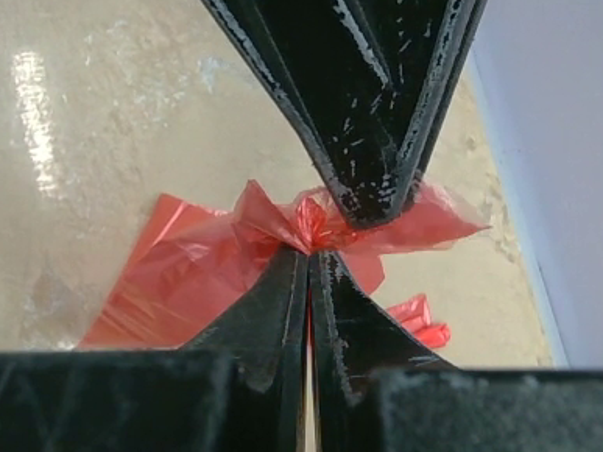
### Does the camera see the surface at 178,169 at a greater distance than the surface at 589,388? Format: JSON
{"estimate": true}

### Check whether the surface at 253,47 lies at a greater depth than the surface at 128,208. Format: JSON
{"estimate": false}

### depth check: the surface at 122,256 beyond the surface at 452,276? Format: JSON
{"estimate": false}

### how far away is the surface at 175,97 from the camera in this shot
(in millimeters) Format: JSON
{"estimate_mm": 487}

